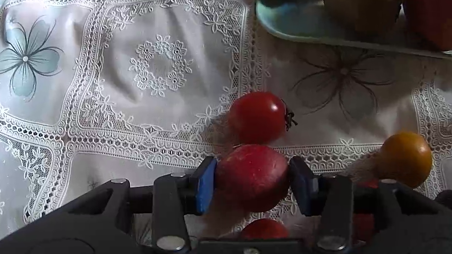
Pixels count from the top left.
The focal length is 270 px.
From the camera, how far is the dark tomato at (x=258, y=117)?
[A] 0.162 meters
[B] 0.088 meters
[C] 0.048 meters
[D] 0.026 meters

A

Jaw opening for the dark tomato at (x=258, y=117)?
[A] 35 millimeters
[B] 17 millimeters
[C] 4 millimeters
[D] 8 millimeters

A

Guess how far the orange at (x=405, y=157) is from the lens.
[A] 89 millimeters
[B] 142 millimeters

B

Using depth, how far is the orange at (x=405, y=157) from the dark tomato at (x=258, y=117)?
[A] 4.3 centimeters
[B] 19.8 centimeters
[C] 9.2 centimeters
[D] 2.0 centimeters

C

